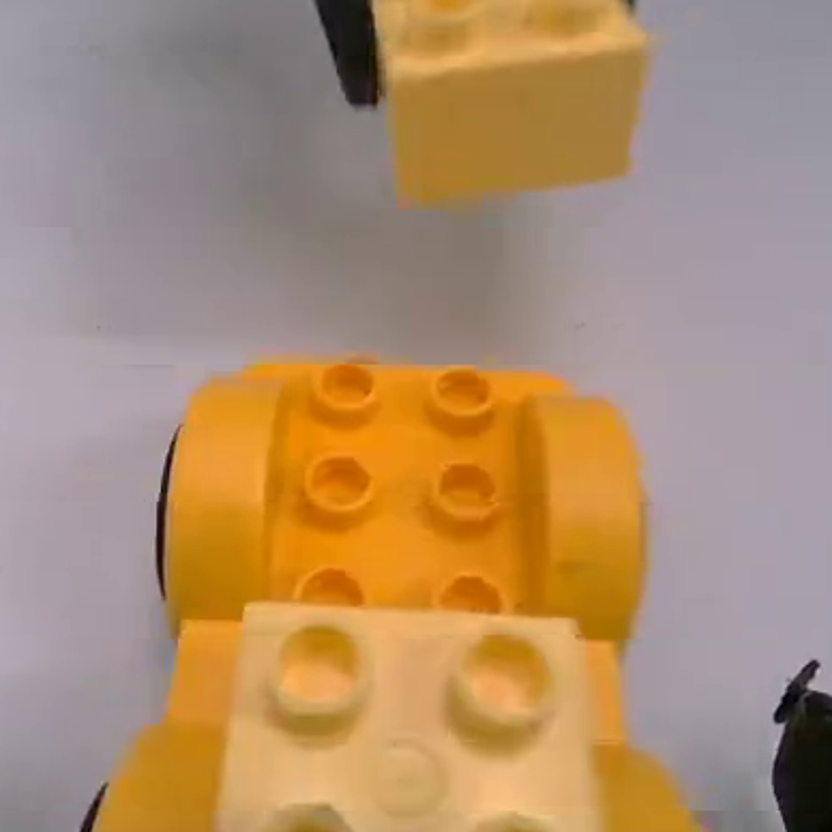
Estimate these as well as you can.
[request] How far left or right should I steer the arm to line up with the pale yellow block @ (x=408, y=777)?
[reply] Right by 0.3 centimetres.
